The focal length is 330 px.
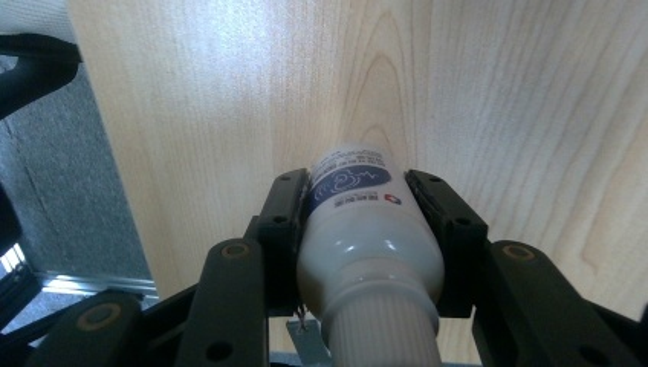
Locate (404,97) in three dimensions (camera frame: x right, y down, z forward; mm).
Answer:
(34, -37, 140)

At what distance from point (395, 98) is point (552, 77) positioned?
63mm

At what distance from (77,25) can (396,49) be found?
128mm

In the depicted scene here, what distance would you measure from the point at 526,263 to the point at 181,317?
0.237 feet

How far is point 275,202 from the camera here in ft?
0.279

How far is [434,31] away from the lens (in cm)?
12.7

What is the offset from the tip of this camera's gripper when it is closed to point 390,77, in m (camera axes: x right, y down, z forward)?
(0.019, -0.052, 0.023)

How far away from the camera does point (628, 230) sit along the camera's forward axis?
16.7 centimetres

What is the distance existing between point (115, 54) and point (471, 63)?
14.5 cm

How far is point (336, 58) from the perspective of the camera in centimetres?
13.3

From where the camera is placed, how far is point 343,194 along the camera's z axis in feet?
0.261

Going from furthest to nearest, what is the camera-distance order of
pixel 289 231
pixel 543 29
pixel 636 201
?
pixel 636 201
pixel 543 29
pixel 289 231

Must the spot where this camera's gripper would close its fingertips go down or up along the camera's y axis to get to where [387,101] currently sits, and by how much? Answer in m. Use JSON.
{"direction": "up", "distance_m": 0.043}

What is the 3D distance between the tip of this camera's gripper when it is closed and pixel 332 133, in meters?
0.048

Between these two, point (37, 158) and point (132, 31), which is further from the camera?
point (37, 158)

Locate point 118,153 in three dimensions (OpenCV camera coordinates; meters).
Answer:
(-0.099, -0.015, 0.160)

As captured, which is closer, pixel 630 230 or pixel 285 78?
pixel 285 78

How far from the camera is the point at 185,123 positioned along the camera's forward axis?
0.150m

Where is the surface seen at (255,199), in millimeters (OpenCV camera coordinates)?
(-34, 8, 169)

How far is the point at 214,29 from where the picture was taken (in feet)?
0.426

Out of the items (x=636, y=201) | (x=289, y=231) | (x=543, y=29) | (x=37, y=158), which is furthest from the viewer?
(x=37, y=158)

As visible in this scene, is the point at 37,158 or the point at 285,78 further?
the point at 37,158

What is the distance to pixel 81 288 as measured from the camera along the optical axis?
108.6 cm

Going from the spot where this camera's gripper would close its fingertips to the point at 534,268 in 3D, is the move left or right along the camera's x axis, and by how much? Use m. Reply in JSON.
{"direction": "right", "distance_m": 0.033}

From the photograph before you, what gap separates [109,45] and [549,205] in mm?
212

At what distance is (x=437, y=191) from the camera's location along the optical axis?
0.088 m
